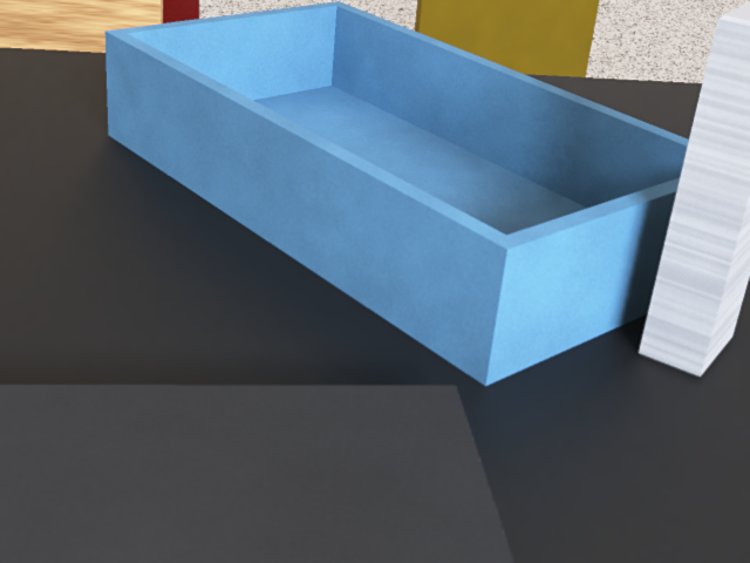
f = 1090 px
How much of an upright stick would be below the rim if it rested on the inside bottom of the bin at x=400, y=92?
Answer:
About 3.0 cm.
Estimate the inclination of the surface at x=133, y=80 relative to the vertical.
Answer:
About 0 deg.
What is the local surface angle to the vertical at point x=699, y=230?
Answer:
About 0 deg.
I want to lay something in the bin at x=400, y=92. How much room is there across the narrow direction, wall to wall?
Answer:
About 8.5 cm.
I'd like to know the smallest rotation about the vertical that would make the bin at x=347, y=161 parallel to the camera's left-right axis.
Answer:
About 49 deg.
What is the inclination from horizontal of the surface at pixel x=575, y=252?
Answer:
About 90 deg.
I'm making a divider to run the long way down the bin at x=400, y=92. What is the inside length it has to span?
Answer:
About 16.5 cm.
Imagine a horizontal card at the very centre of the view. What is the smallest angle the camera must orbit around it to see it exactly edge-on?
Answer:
About 28 deg.
